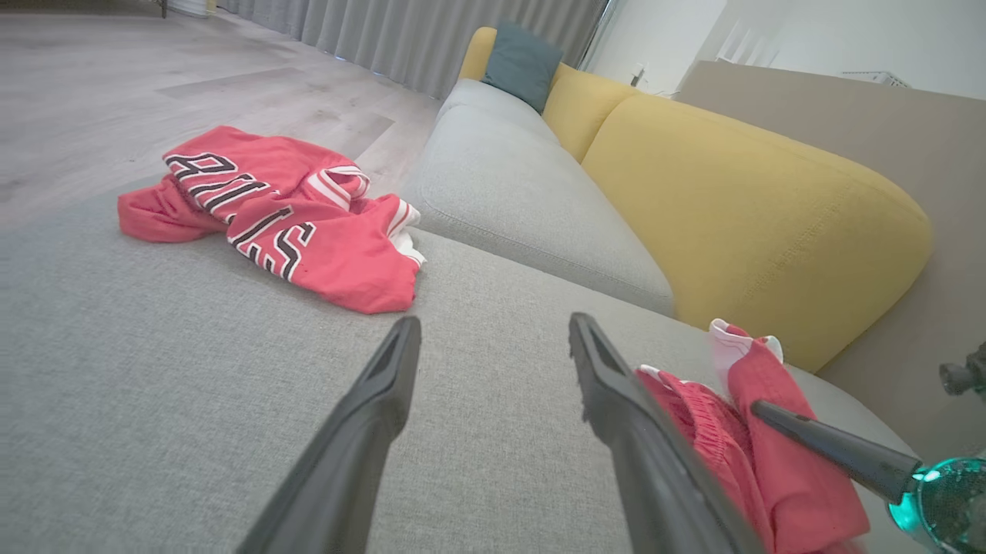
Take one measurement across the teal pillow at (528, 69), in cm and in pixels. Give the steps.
Physical size ≈ 43.7 cm
Edges: (492, 49), (550, 81)
Apparent size = √((550 − 492)² + (81 − 49)²) = 66 px
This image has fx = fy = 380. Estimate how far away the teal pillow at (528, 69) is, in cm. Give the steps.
Distance from the camera = focal length × physical size ÷ apparent size = 380 × 43.7 ÷ 66 = 251.6 cm
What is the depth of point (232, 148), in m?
0.31
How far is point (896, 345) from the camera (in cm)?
66.0
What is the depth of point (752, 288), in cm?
66.0
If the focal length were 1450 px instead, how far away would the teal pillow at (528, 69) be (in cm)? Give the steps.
Distance from the camera = focal length × physical size ÷ apparent size = 1450 × 43.7 ÷ 66 = 960.1 cm
